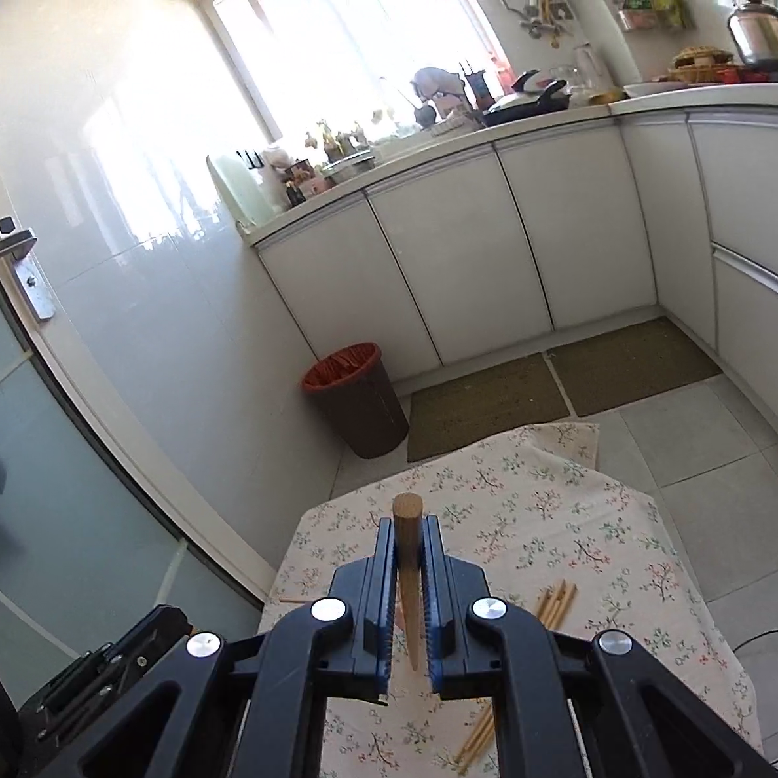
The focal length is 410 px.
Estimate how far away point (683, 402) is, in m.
0.898
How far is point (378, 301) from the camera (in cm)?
123.0
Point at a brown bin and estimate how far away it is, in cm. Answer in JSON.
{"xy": [348, 382], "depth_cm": 109.4}
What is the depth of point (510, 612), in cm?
7.3
